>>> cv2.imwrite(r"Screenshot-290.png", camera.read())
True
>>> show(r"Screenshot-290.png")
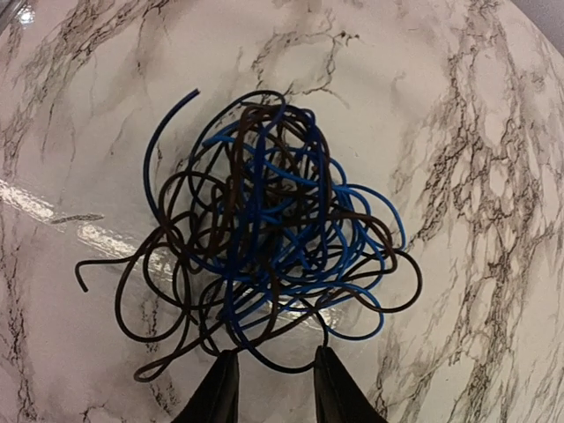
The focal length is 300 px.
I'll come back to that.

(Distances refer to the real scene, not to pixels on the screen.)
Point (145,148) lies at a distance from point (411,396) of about 20.8 centimeters.
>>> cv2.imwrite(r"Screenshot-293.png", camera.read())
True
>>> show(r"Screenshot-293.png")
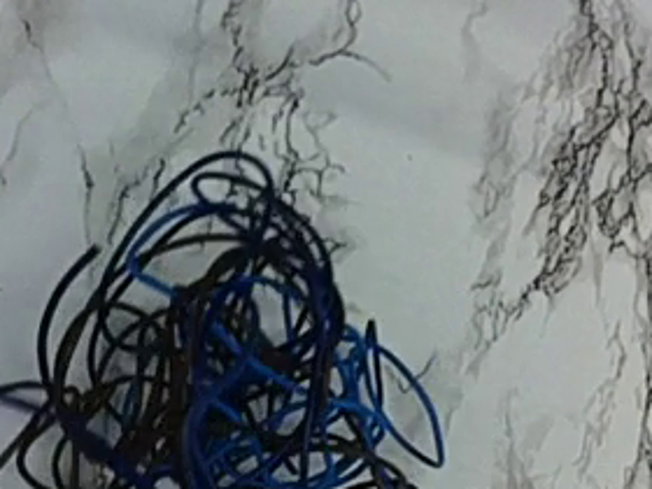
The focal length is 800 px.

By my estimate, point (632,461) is 25.7 centimeters from the camera.
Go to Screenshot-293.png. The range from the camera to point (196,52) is 24.3 centimeters.
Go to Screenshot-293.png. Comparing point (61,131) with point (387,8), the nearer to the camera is point (61,131).
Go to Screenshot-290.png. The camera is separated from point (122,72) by 13.6 centimeters.
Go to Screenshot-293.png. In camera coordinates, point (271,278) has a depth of 22.8 centimeters.
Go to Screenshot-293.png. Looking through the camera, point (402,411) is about 23.5 centimeters away.
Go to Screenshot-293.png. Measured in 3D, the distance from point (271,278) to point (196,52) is 7.5 centimeters.
